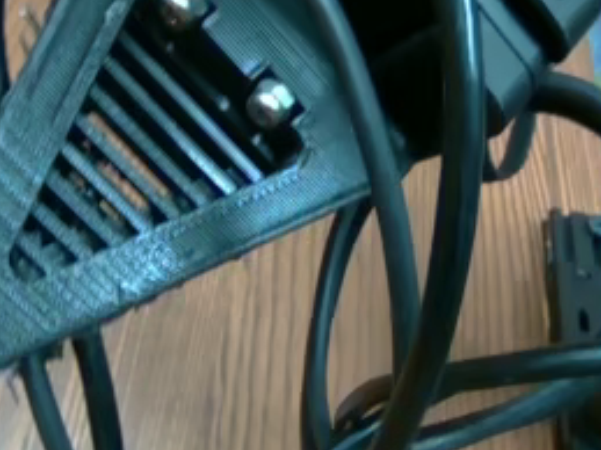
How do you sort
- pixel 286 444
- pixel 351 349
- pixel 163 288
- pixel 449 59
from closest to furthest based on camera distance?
pixel 449 59
pixel 163 288
pixel 286 444
pixel 351 349

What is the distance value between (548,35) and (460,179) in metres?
0.035

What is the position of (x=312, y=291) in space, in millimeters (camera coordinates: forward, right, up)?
(475, 7, -41)

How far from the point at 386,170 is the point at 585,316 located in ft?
1.304

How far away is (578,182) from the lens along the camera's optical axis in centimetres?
56.0

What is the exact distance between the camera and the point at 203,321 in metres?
0.453

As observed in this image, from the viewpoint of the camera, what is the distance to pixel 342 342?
45.6 cm

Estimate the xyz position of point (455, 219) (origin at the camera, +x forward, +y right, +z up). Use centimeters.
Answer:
(9.2, 1.9, 0.1)

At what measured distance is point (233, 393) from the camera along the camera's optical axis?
0.428 m

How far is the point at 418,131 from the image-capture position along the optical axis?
0.410 ft

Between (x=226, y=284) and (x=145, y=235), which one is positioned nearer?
(x=145, y=235)

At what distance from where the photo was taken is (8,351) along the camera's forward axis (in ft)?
0.358

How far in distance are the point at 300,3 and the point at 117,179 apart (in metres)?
0.040

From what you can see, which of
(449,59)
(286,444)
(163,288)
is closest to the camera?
(449,59)

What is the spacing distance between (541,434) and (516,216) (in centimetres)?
16.0

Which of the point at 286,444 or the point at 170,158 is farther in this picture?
the point at 286,444

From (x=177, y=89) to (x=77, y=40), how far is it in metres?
0.017

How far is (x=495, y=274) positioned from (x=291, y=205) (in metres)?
0.403

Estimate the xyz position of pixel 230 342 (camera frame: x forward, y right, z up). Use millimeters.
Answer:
(447, -41, -69)

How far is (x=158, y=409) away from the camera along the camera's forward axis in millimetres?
417

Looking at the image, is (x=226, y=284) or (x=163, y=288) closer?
(x=163, y=288)

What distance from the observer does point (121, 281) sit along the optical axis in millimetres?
115

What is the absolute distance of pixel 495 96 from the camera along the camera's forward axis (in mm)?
108
